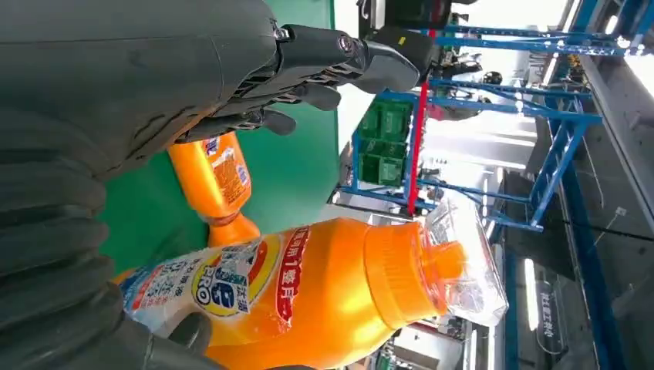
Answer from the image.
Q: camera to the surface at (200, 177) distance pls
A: Relative to the camera, the surface at (200, 177) sits at a depth of 34.8 cm.
